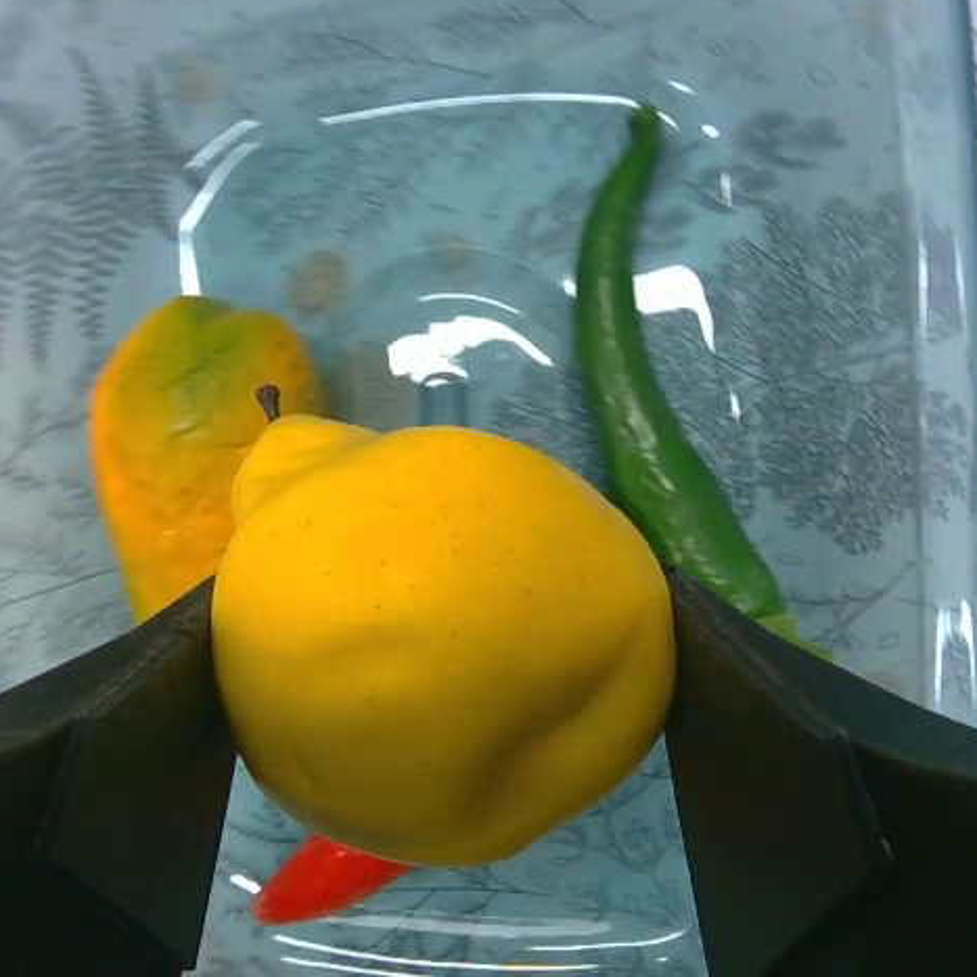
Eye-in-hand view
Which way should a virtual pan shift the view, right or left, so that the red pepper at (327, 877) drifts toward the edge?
right
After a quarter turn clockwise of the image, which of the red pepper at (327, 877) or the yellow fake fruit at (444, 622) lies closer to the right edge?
the yellow fake fruit
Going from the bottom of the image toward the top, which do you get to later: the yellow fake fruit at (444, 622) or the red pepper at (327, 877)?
the yellow fake fruit
